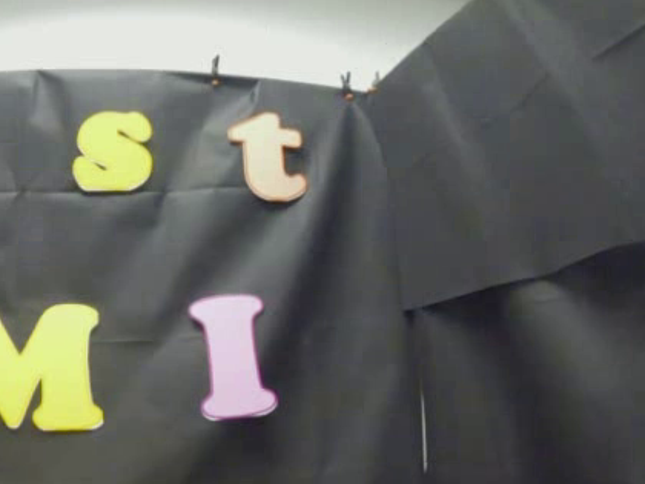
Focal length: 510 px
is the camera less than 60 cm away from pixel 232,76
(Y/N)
N
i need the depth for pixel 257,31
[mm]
2018 mm
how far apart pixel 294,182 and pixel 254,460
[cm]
79.9 cm
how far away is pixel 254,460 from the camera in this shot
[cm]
99.5 cm
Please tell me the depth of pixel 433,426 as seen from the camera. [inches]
41.7 in
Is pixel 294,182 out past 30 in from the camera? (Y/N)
Y
